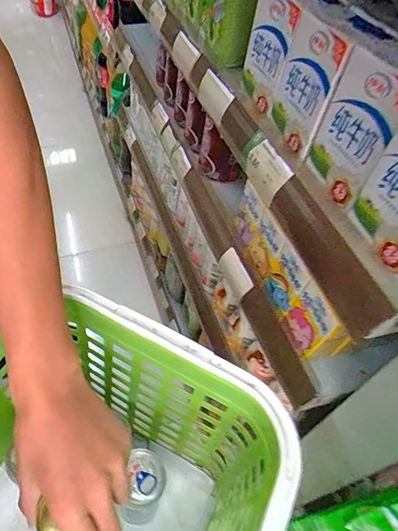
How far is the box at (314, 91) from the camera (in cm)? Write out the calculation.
Endpoints: (328, 23), (284, 146)
Actual size ~ 10.9 cm
Apparent size = sqrt((328 - 284)**2 + (146 - 23)**2) = 131 px
Focal length ~ 400 px
Depth = focal length * actual size / apparent size = 400 * 10.9 / 131 = 33.3 cm
